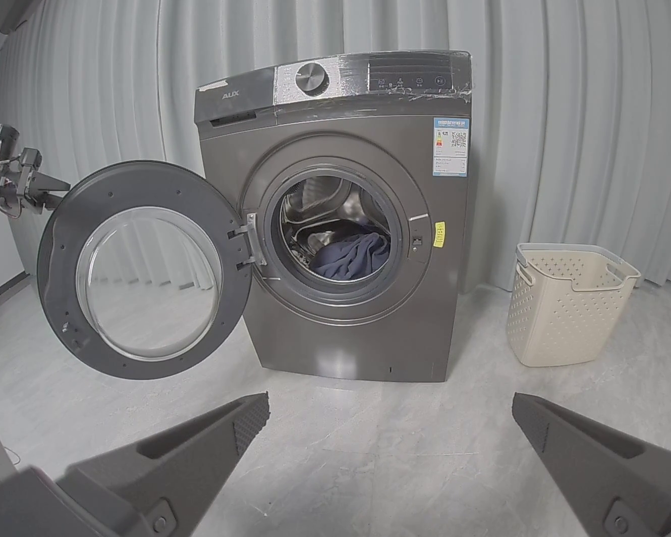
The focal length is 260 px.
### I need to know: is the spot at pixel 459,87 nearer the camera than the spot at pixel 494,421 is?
yes

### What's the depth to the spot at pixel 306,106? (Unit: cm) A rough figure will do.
46 centimeters from the camera.

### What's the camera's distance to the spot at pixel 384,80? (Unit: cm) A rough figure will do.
Looks like 40 centimeters.

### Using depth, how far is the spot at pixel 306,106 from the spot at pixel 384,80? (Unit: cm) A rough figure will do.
That's roughly 15 centimeters.

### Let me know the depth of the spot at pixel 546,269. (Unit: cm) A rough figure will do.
The camera is 74 centimeters from the spot at pixel 546,269.

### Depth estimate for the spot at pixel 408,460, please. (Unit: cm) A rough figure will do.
It's 53 centimeters away.

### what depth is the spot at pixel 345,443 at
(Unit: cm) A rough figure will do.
Its depth is about 60 centimeters.

